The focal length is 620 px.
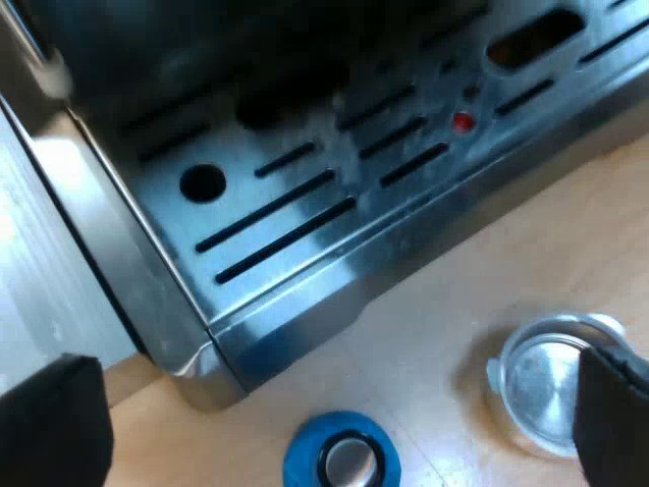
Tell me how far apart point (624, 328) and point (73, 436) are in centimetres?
27.4

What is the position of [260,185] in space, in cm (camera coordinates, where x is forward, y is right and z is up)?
(25.7, -2.7, 2.4)

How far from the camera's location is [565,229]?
317 millimetres

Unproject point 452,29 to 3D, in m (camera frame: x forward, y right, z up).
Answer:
(0.285, 0.058, 0.098)

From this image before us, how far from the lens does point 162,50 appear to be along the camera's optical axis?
0.267 m

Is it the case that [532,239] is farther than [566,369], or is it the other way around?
[532,239]

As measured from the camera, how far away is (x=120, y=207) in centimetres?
25.4

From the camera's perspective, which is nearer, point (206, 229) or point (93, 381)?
point (93, 381)

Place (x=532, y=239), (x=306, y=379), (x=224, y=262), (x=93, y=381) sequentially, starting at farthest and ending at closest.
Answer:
(x=532, y=239), (x=306, y=379), (x=224, y=262), (x=93, y=381)

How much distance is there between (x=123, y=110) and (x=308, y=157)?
0.080 metres

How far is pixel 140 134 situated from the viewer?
0.859 ft

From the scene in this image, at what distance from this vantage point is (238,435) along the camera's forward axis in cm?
28.0

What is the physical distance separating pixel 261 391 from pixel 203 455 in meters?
0.037

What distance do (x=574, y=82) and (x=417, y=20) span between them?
0.075 metres

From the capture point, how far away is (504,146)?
0.268 meters

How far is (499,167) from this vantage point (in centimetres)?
26.7

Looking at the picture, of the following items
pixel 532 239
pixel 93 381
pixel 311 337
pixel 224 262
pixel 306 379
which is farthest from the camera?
pixel 532 239

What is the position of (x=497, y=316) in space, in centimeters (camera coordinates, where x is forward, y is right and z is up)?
(30.2, 8.5, -3.6)

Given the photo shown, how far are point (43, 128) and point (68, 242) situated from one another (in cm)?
5.1

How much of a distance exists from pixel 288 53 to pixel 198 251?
3.89 inches

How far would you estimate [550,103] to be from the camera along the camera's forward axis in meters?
0.275

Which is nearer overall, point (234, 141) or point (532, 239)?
point (234, 141)

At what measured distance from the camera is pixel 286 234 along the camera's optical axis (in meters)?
0.251
